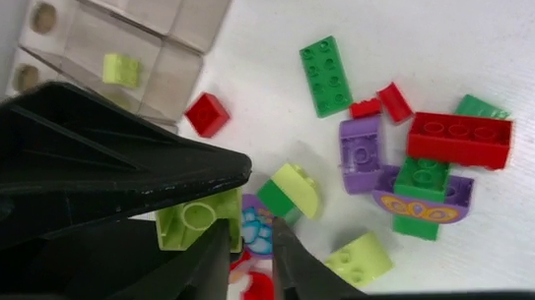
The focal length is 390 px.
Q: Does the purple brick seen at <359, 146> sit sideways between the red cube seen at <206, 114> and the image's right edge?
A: Yes.
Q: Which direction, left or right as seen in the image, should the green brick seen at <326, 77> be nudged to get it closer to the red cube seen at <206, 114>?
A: Left.
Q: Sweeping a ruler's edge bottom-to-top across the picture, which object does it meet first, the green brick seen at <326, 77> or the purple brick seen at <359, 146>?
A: The purple brick.
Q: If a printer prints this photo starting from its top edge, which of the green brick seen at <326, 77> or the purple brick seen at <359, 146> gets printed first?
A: The green brick.
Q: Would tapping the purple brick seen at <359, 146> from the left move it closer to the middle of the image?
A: No.
